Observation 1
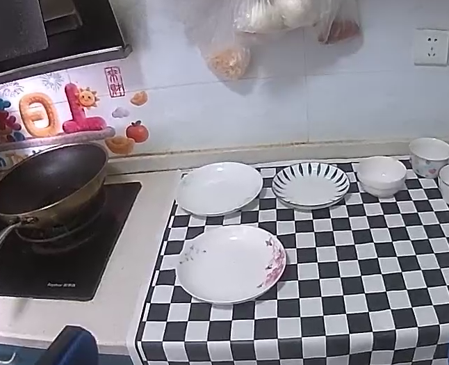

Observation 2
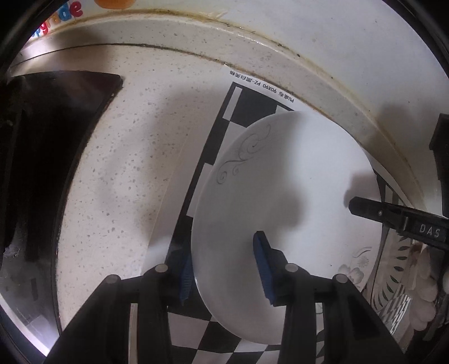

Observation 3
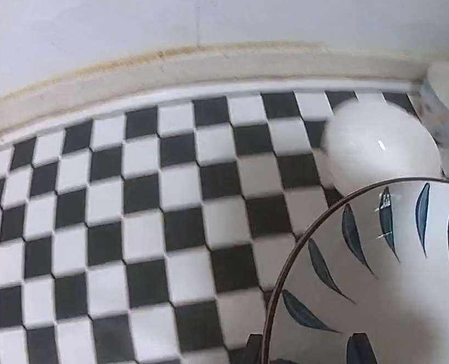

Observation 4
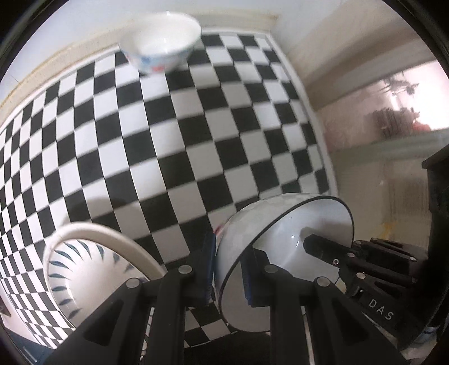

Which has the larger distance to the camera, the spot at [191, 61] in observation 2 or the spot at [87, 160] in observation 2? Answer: The spot at [191, 61] in observation 2
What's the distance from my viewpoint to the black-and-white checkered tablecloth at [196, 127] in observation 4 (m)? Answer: ~0.208 m
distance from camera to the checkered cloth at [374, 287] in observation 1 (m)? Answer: ~0.642 m
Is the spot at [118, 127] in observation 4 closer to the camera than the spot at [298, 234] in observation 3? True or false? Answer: True
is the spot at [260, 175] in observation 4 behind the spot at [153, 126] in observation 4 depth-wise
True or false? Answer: True
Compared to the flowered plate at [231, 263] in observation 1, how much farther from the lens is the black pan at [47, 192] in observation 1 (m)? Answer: ~0.130 m
